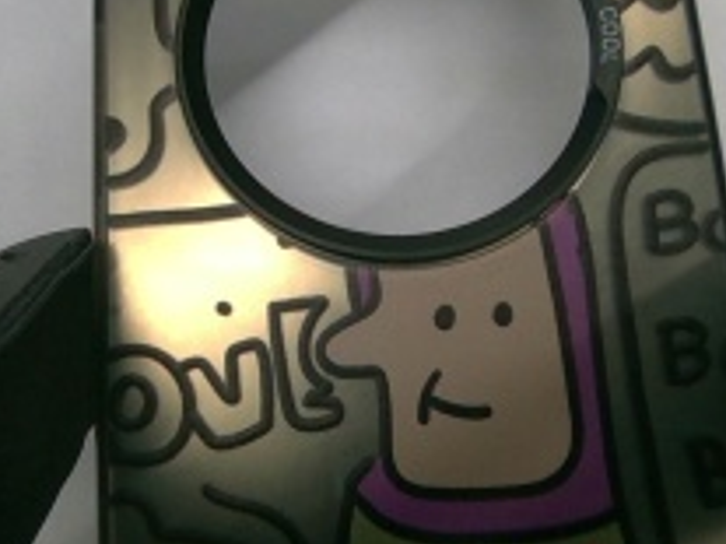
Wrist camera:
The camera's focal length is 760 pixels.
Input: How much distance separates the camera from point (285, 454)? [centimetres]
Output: Maybe 8 centimetres.
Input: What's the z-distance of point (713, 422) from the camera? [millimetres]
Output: Close to 83 millimetres.
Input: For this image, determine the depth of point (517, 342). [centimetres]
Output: Maybe 8 centimetres.
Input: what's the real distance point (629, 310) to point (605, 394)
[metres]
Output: Close to 0.01 metres.
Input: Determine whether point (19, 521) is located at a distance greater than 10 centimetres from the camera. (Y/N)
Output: N
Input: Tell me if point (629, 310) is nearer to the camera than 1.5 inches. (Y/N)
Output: N
